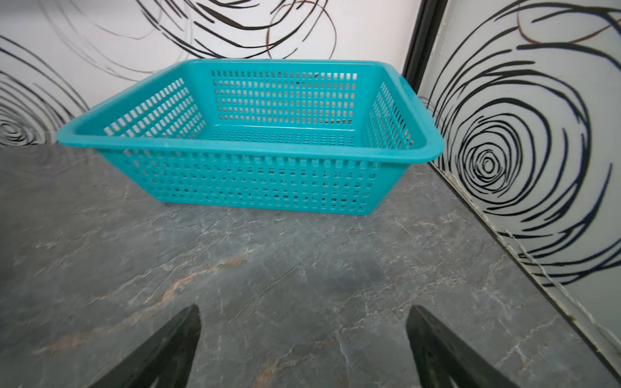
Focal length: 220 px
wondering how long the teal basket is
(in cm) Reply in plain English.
The length of the teal basket is about 34.9 centimetres.
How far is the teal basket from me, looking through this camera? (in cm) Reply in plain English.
Along the camera's viewing axis, the teal basket is 17.9 centimetres out.
